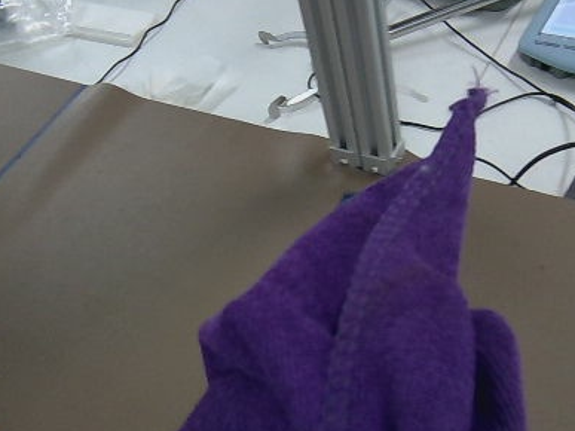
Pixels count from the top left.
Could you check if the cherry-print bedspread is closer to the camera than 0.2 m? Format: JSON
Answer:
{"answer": null}
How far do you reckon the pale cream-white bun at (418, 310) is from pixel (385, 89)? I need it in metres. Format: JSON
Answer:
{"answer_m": null}
Work out how far pixel (118, 69) is from the camera's viewpoint. I need it in metres. Format: JSON
Answer:
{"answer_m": 1.069}
